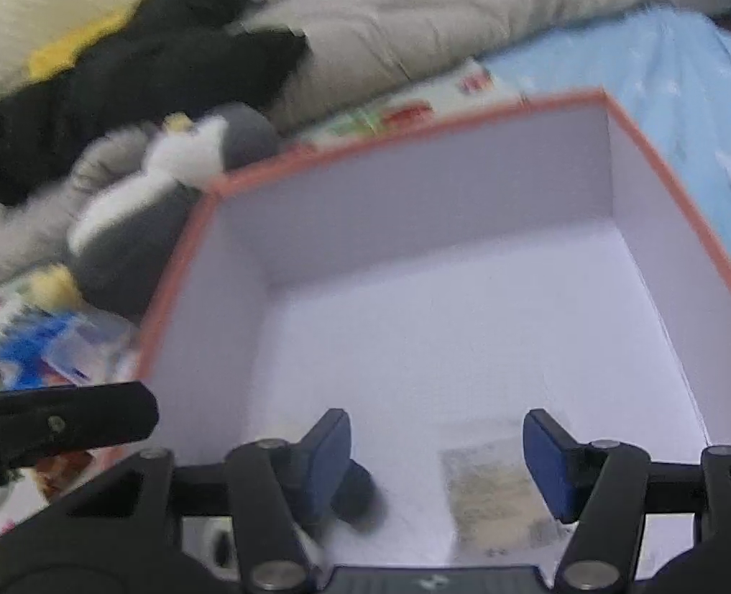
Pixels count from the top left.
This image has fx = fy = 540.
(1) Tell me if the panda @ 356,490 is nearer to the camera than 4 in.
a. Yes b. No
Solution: b
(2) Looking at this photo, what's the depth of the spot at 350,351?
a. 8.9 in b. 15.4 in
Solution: b
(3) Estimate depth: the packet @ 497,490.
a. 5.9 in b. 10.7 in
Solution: b
